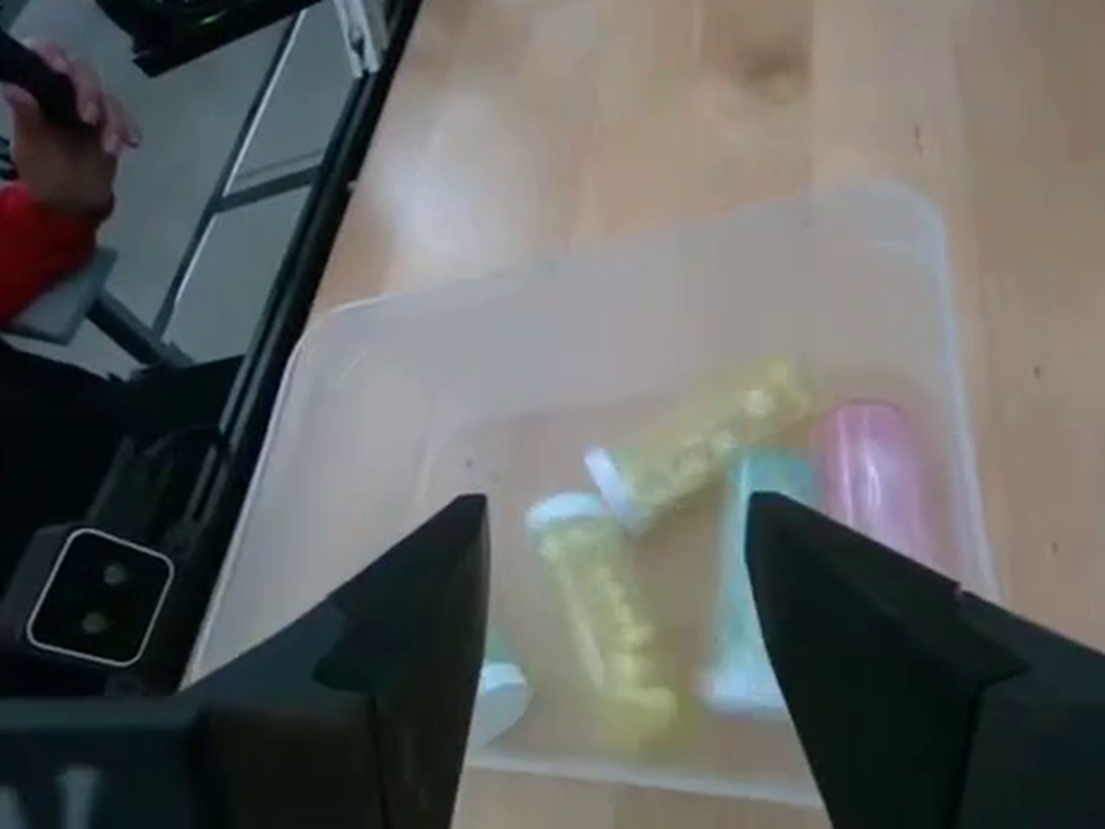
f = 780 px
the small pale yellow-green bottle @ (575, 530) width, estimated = 21 millimeters
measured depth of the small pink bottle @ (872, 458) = 203 millimeters
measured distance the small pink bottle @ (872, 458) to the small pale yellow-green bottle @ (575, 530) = 83 millimeters
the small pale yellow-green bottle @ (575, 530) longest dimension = 72 millimeters
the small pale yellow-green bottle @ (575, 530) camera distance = 221 millimeters
